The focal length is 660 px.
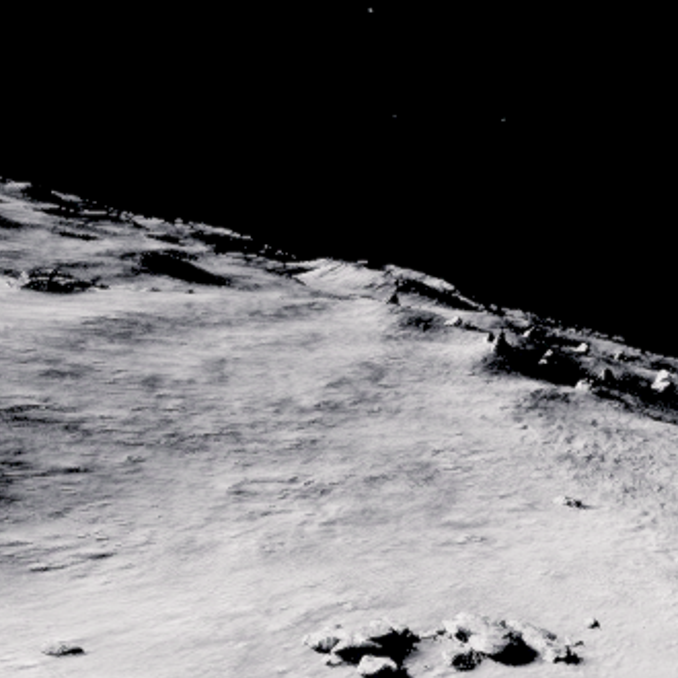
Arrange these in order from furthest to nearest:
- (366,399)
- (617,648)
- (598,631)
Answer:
(366,399) → (598,631) → (617,648)

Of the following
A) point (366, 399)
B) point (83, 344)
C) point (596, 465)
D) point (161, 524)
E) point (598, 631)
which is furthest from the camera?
point (83, 344)

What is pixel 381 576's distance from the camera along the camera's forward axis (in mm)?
23664

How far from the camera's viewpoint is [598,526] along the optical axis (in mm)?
34837

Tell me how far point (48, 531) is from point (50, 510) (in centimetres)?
222

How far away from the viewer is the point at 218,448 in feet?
141

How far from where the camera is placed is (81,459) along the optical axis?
35.5 metres

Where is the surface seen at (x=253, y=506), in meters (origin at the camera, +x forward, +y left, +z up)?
(33.41, 4.22, -8.79)

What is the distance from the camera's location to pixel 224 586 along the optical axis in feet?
72.8

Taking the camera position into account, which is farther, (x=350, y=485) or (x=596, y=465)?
(x=596, y=465)

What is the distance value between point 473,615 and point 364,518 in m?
15.2

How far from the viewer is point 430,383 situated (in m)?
77.6

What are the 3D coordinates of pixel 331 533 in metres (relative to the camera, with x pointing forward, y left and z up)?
(30.03, 0.23, -9.22)

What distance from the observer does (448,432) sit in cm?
5660

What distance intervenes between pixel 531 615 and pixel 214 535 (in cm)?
1424

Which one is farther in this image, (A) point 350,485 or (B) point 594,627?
(A) point 350,485

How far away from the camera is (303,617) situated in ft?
63.2

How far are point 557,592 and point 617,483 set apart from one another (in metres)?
25.6

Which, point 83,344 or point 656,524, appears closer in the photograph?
point 656,524

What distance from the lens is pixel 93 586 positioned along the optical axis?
21.7m

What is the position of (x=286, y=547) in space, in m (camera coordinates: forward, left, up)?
(27.37, 2.11, -8.97)

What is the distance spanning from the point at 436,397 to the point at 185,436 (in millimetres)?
32783

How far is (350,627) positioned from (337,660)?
261 centimetres
